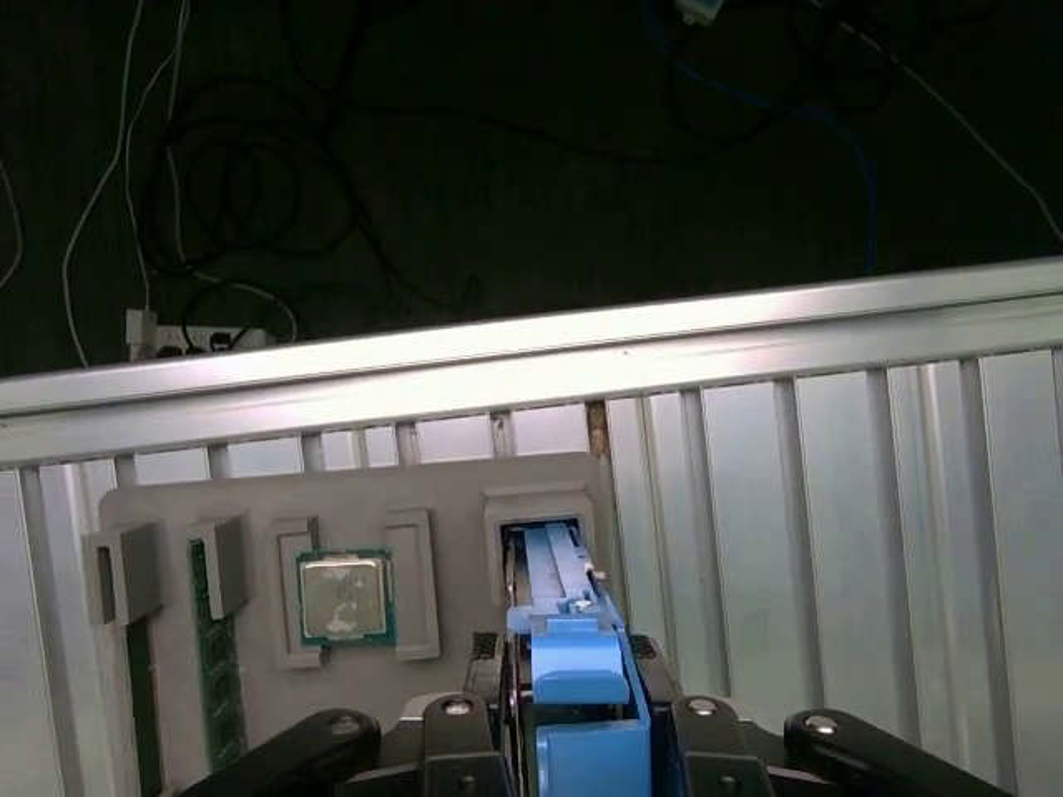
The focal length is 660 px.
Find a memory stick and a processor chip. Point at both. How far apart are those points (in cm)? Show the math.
Memory stick: pixel (208, 666), depth ≈ 24.8 cm
Processor chip: pixel (346, 600), depth ≈ 25.6 cm
Difference in the image plane ≈ 5.6 cm
Depth difference = 25.6 - 24.8 = 0.8 cm
Straight-line distance = sqrt(difference in the image plane^2 + depth difference^2) = sqrt(5.6^2 + 0.8^2) = 5.7 cm
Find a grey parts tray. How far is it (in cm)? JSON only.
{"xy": [450, 482], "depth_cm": 26.8}
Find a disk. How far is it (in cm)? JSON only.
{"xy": [582, 699], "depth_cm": 11.6}
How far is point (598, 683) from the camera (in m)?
0.116
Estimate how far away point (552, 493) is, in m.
0.256
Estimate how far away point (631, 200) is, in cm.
109.6
